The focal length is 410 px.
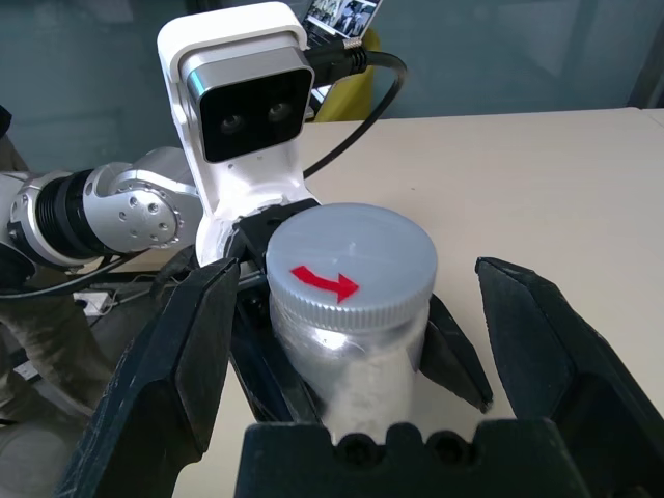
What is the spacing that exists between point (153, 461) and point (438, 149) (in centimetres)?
57.9

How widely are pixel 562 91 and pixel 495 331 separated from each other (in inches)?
55.26

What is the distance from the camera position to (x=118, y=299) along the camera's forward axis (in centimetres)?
149.6

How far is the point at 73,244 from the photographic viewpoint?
0.917 ft

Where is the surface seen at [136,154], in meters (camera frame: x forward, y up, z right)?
(1.390, 0.326, -0.649)

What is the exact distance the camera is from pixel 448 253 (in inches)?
15.83

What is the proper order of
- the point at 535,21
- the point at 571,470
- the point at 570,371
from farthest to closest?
the point at 535,21 > the point at 570,371 > the point at 571,470

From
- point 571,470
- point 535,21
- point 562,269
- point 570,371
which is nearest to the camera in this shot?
point 571,470

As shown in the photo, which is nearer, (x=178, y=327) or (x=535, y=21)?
(x=178, y=327)

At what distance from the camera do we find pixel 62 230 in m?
0.273

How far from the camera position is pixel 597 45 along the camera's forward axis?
3.772 ft

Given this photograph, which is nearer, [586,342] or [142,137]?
[586,342]

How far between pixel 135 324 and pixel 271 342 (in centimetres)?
140.1

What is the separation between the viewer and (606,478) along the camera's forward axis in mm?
70

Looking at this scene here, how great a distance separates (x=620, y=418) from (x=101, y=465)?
85 millimetres

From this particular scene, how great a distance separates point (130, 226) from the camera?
26.7 centimetres

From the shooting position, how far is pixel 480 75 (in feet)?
3.907

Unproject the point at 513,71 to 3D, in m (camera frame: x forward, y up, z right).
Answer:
(1.186, 0.523, 0.551)

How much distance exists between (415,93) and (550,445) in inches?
50.67

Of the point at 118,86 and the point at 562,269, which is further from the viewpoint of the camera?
the point at 118,86

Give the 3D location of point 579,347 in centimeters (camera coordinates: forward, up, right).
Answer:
(8.1, -2.0, 5.1)

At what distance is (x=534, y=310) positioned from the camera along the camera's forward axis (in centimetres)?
9.3

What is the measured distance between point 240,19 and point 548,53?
1.297 meters
